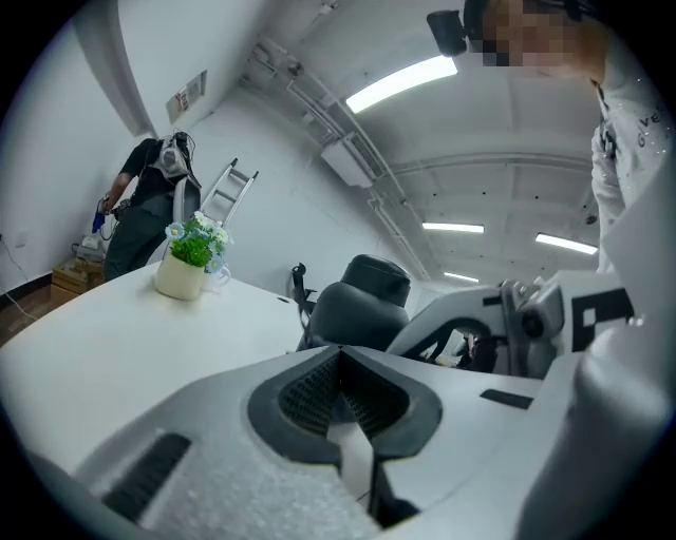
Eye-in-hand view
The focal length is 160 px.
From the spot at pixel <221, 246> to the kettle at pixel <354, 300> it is 300 millimeters.
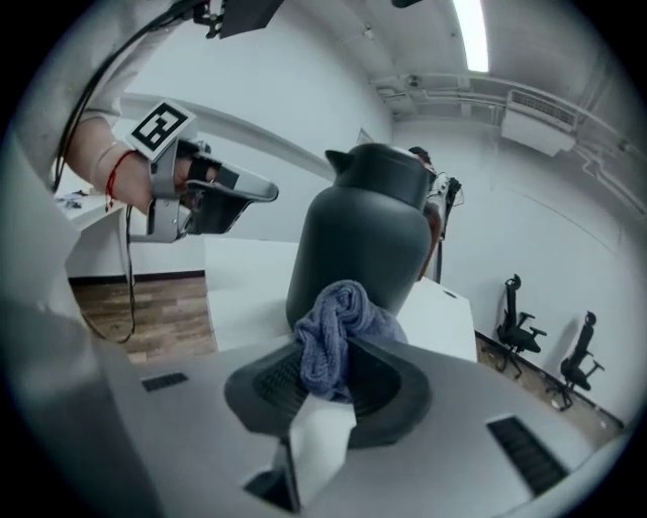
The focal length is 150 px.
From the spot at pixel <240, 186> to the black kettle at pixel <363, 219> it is 132 millimeters.
